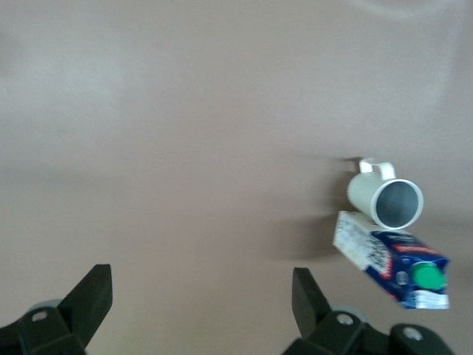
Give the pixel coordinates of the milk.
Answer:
(398, 264)
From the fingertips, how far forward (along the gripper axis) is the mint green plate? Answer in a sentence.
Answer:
There isn't a mint green plate in this view.
